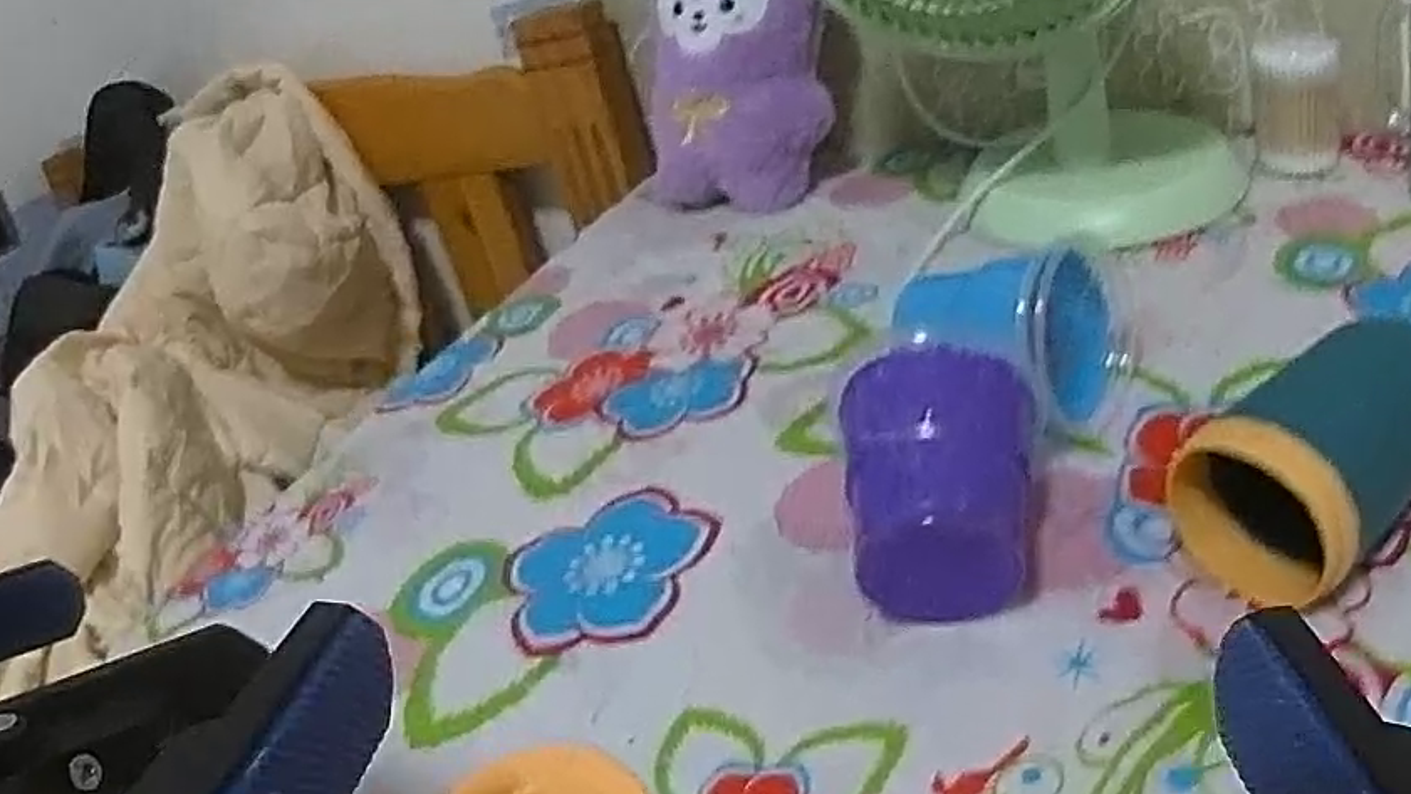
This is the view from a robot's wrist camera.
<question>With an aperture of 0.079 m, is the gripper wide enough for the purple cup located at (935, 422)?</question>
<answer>yes</answer>
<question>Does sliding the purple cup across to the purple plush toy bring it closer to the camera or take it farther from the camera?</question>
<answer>farther</answer>
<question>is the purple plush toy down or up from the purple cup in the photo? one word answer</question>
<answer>up</answer>
